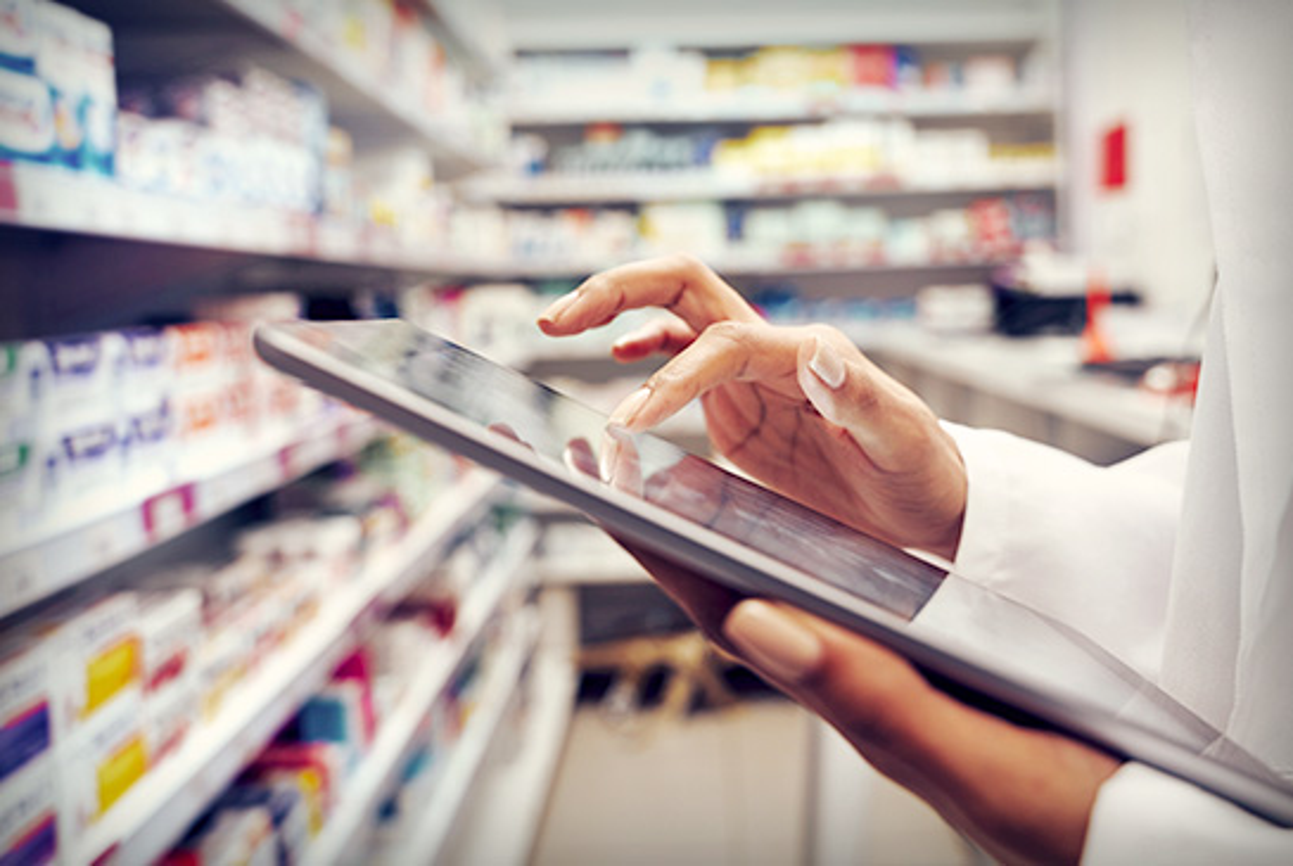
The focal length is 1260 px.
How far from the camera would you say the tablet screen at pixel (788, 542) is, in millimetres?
Seen from the camera, the tablet screen at pixel (788, 542) lies at a depth of 245 mm.

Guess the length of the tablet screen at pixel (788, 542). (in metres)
The actual length of the tablet screen at pixel (788, 542) is close to 0.220 m.

